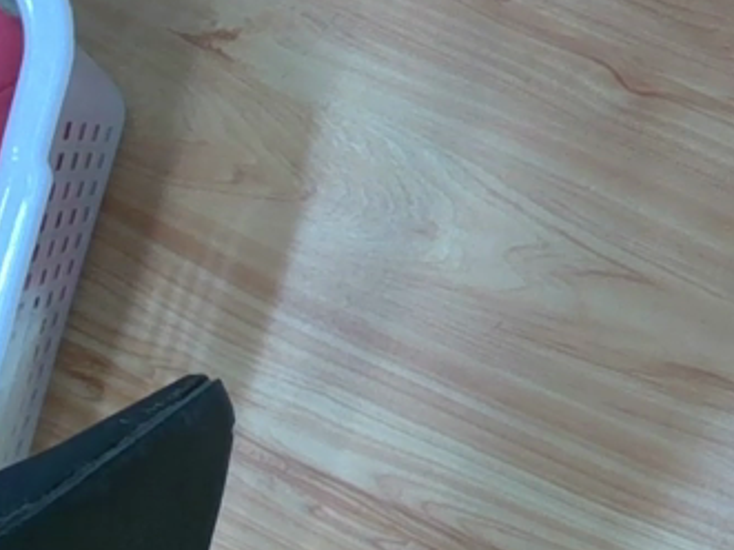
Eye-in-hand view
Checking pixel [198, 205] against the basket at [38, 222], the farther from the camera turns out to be pixel [198, 205].
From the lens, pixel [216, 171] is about 38 centimeters away.
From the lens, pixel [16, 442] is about 37 centimeters away.
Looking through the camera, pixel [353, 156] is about 37 centimeters away.
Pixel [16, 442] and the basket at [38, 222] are 12 centimeters apart.
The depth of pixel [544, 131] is 34 centimeters.
